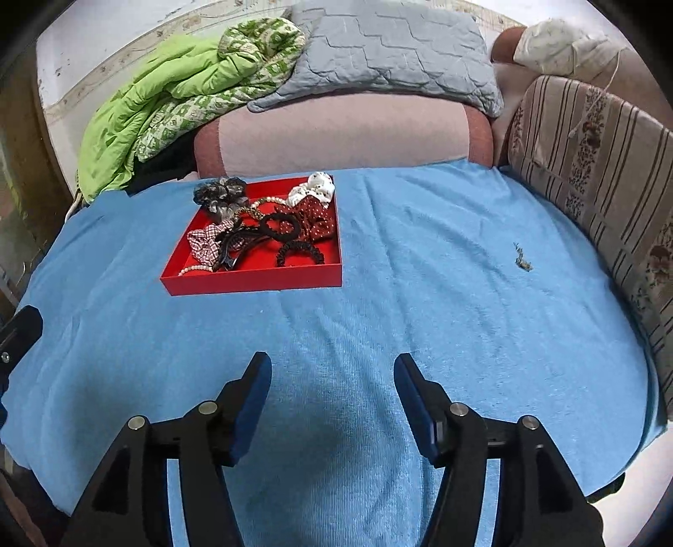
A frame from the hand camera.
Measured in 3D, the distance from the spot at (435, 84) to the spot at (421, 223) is 42.2 cm.
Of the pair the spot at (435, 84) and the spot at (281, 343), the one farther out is the spot at (435, 84).
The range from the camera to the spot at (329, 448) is 18.2 cm.
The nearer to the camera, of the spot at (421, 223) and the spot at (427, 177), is the spot at (421, 223).
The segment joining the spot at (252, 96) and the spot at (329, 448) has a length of 68.5 cm.
